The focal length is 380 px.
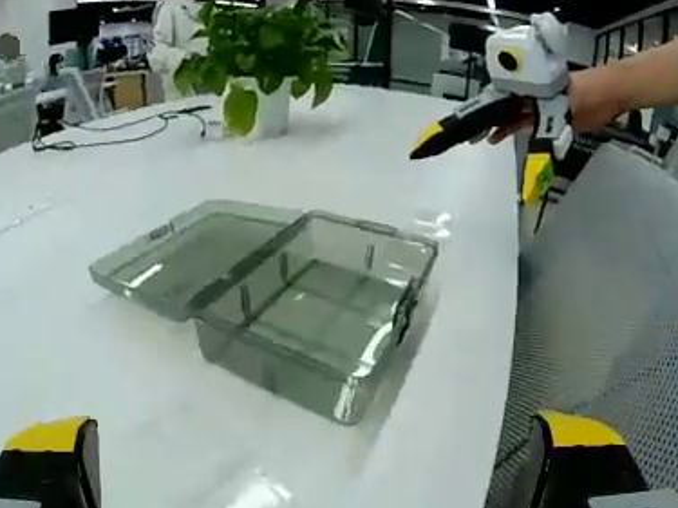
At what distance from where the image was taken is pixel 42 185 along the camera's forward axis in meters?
0.499

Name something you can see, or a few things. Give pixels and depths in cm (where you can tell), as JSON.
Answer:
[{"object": "potted plant", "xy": [257, 47], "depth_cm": 63.1}, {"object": "open clear plastic box", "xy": [286, 367]}]

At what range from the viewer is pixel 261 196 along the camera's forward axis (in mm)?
483

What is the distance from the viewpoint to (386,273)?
1.066ft

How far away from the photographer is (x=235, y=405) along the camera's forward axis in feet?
0.683

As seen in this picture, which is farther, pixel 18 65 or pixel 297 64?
pixel 18 65

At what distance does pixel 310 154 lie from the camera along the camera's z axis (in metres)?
0.656

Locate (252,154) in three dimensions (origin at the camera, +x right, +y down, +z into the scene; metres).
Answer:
(-0.151, -0.176, 0.644)

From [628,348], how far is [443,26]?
597.7cm

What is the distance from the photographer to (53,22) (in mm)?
2320

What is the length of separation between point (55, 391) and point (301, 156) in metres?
0.540

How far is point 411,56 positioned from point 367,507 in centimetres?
596.3

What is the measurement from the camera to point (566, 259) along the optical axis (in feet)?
1.009

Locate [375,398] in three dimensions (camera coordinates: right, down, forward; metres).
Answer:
(0.023, 0.089, 0.224)

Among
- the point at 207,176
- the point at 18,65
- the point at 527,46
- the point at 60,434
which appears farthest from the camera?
the point at 18,65

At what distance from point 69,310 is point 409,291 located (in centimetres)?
27.0

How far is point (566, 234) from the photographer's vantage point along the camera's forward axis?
0.330 meters

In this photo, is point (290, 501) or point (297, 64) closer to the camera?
point (290, 501)
